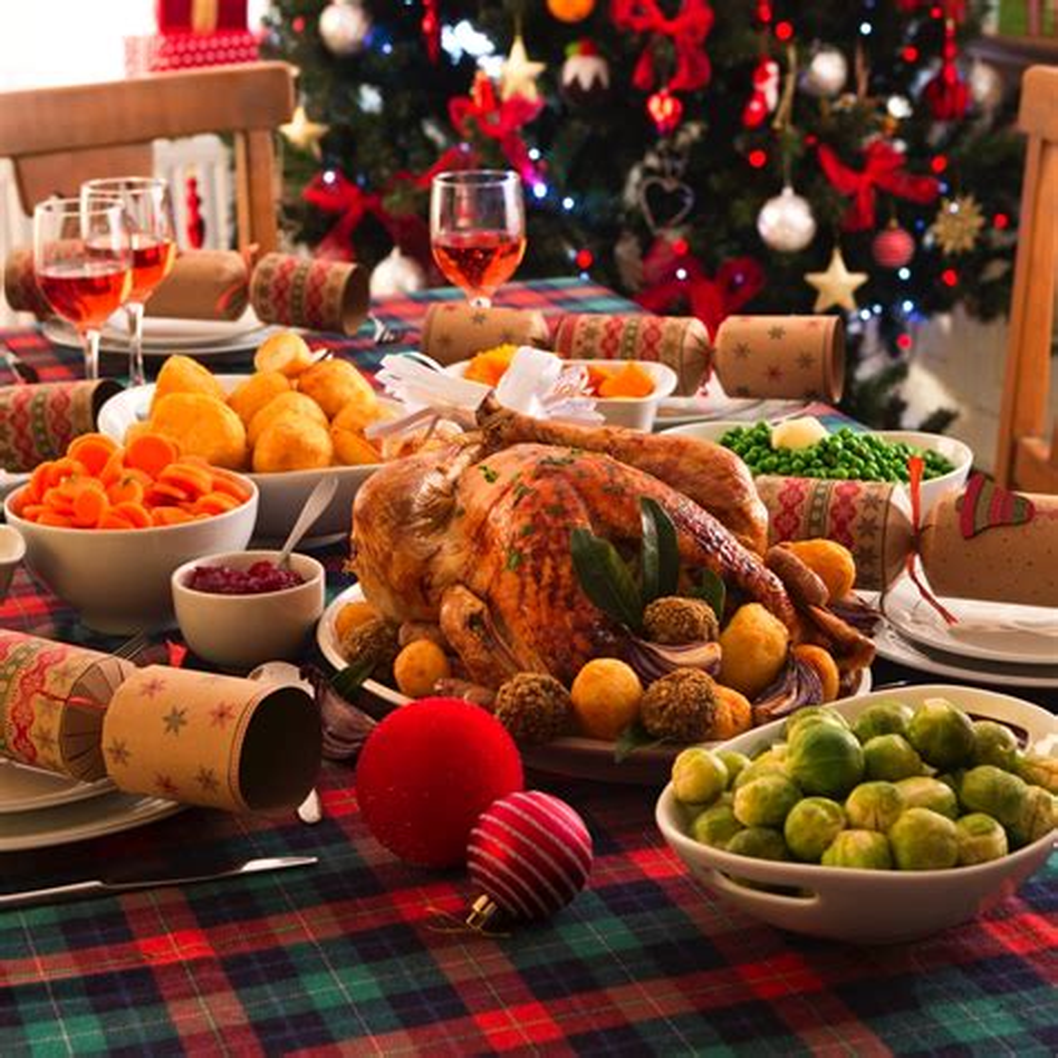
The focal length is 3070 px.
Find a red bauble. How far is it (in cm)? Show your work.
Position in the image: (434, 777)
Opposite edges: (385, 844), (483, 710)
Apparent span = √((483 − 385)² + (844 − 710)²) = 166 px
True span ≈ 9.7 cm
Depth = focal length × true span / apparent span = 3070 × 9.7 / 166 = 179.4 cm
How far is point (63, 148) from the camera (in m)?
3.550
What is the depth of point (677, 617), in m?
1.878
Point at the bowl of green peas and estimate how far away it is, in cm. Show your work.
Position in the image: (844, 454)
Opposite edges: (668, 431), (969, 467)
Apparent span = √((969 − 668)² + (467 − 431)²) = 303 px
True span ≈ 22.8 cm
Depth = focal length × true span / apparent span = 3070 × 22.8 / 303 = 231.0 cm
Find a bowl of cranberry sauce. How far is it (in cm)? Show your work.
Position in the image: (248, 608)
Opposite edges: (177, 612), (322, 601)
Apparent span = √((322 − 177)² + (612 − 601)²) = 145 px
True span ≈ 9.9 cm
Depth = focal length × true span / apparent span = 3070 × 9.9 / 145 = 209.6 cm
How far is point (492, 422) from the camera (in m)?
2.035
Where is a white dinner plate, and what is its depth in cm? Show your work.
Position in the image: (554, 751)
Opposite edges: (318, 643), (862, 693)
Apparent span = √((862 − 318)² + (693 − 643)²) = 546 px
True span ≈ 33.4 cm
Depth = focal length × true span / apparent span = 3070 × 33.4 / 546 = 187.8 cm
